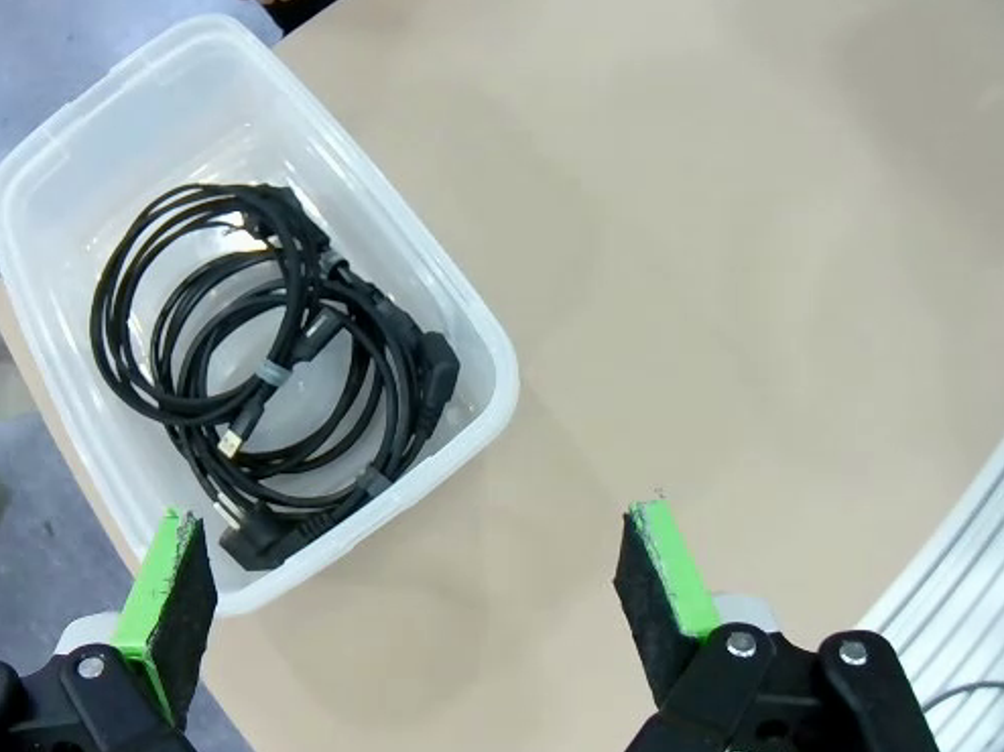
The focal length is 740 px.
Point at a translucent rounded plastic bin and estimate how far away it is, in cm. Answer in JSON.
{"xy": [204, 106], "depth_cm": 49.0}
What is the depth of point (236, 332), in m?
0.483
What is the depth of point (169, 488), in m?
0.424
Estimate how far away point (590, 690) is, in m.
0.388
